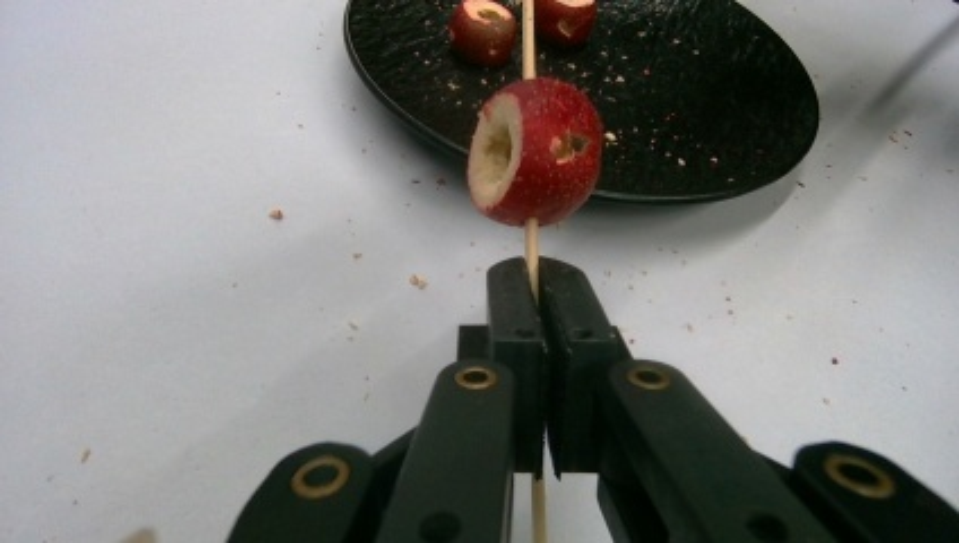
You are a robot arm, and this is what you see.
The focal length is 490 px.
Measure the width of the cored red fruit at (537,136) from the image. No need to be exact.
1 inch

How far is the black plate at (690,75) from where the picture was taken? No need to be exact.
9 inches

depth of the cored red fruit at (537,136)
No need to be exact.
3 inches

